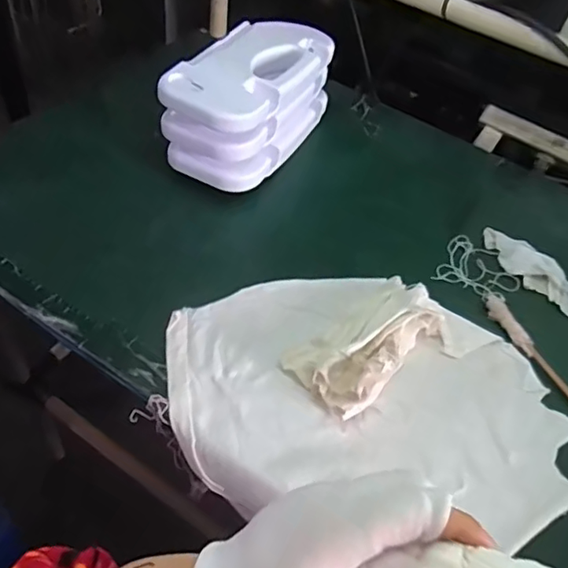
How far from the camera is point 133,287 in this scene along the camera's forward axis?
1.860ft

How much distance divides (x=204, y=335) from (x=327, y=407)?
13.9 centimetres

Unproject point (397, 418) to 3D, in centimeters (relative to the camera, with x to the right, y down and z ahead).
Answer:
(10.6, 12.6, 51.7)

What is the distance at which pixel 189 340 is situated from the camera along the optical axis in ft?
1.776

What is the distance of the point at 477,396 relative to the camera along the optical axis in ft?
1.785

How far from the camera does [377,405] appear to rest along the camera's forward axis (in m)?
0.523

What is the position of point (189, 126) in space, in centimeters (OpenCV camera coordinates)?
(-11.1, -18.4, 64.9)

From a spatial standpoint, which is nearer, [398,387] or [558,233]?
[398,387]

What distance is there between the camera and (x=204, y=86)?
62.8 centimetres

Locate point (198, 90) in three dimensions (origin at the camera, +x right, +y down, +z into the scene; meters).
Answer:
(-0.096, -0.219, 0.627)

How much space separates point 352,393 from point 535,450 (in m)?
0.180

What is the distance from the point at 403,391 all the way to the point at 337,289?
0.133 meters

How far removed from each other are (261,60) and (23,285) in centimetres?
37.8

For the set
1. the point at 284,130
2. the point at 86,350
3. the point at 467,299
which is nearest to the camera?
the point at 86,350

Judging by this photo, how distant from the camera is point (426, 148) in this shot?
80.3 cm

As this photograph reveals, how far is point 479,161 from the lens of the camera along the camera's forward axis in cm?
79.8

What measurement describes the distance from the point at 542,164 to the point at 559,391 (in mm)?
456

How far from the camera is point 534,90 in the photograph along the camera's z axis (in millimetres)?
1192

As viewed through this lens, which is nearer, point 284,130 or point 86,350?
point 86,350

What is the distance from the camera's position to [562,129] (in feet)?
3.928

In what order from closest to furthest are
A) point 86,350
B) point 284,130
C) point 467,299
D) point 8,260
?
1. point 86,350
2. point 8,260
3. point 467,299
4. point 284,130

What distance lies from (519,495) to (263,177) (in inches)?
17.31

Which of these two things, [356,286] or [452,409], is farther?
[356,286]
